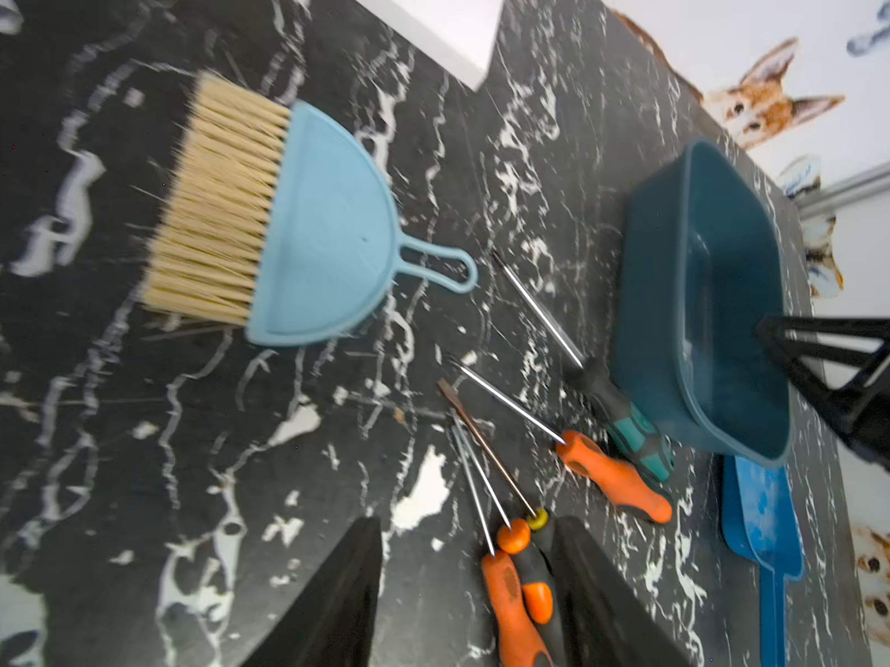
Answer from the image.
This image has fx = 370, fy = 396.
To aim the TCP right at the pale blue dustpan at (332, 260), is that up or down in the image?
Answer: up
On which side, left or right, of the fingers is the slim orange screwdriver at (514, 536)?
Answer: right
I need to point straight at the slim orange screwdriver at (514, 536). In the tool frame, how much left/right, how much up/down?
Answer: right by 2.4 cm and down by 10.5 cm
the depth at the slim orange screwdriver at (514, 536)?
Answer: 21.0 cm
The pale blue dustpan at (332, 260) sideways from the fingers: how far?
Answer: left by 7.1 cm
